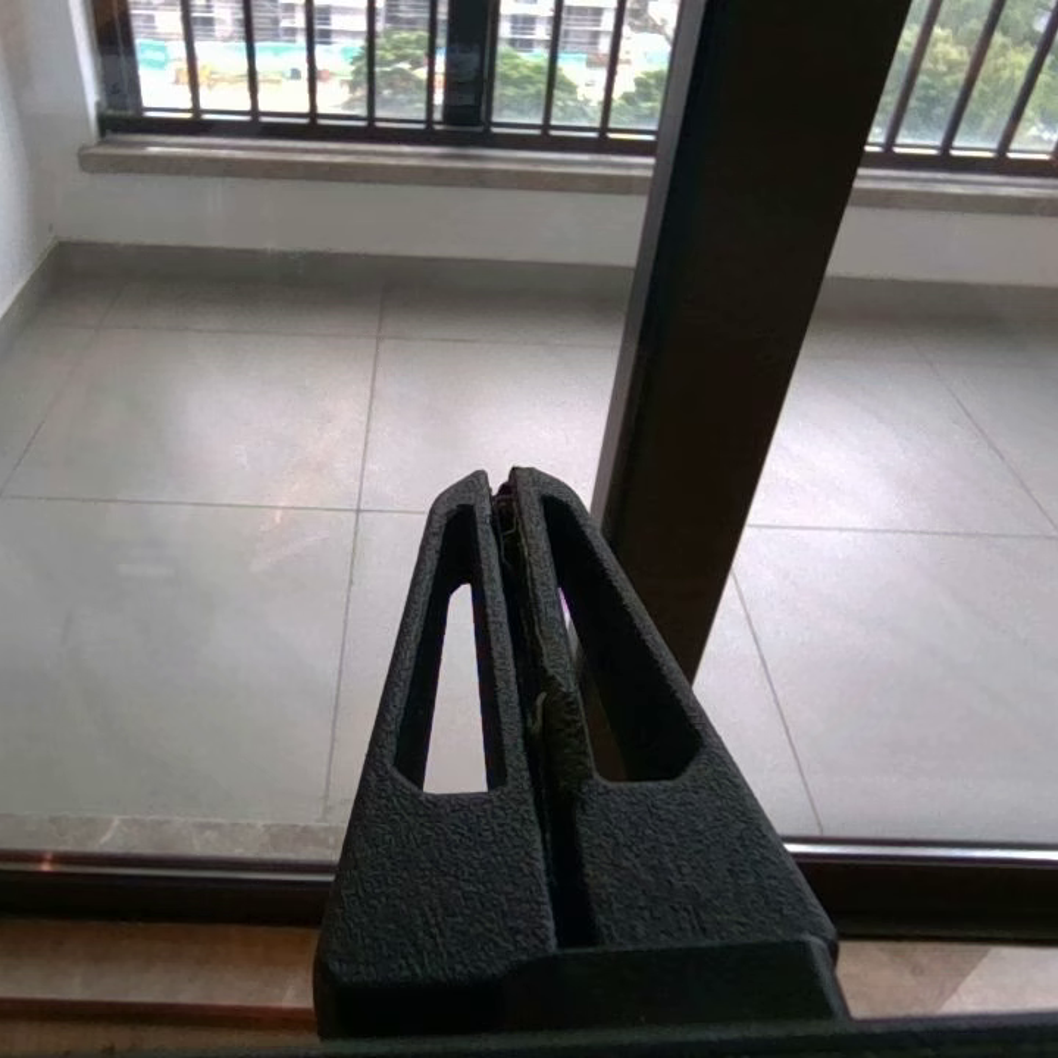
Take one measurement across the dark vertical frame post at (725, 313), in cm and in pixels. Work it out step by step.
Physical size ≈ 10.5 cm
Edges: (633, 285), (803, 338)
Size in pixels = √((803 - 633)² + (338 - 285)²) = 178 px
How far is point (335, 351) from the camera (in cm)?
193.9
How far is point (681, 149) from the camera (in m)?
0.52
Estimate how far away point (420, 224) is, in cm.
215.7
